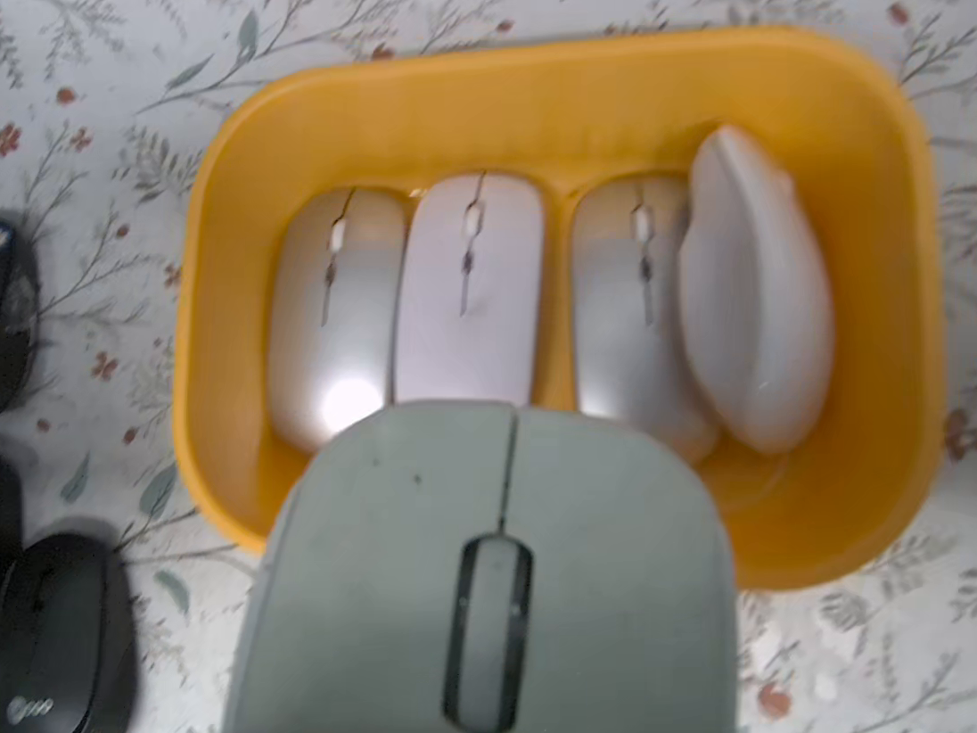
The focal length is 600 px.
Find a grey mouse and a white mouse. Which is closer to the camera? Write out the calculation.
Grey mouse: at (480, 639), depth ≈ 6.9 cm
White mouse: at (472, 285), depth ≈ 24.1 cm
Depths: 6.9 < 24.1
Closer to the camera: grey mouse
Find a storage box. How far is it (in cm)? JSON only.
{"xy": [572, 65], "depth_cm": 20.3}
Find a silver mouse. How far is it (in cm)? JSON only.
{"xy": [335, 315], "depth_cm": 24.9}
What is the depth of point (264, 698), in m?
0.069
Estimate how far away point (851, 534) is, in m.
0.182
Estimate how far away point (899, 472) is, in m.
0.179
